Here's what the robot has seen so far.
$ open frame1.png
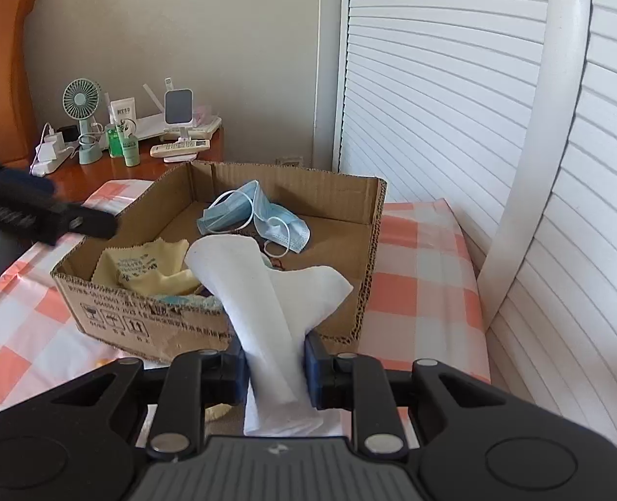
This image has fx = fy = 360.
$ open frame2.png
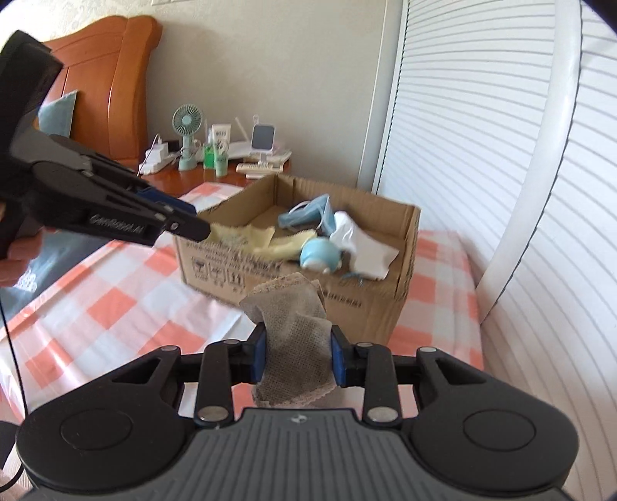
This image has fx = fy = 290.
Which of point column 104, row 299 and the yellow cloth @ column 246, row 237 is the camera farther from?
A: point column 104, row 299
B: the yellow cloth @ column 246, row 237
B: the yellow cloth @ column 246, row 237

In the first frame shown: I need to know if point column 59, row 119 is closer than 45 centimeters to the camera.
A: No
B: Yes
A: No

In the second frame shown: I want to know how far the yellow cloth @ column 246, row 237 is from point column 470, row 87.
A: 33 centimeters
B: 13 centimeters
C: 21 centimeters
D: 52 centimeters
D: 52 centimeters

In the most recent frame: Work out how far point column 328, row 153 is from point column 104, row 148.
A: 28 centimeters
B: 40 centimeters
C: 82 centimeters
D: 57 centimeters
C: 82 centimeters

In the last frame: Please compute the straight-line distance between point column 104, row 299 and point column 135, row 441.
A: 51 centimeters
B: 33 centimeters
B: 33 centimeters

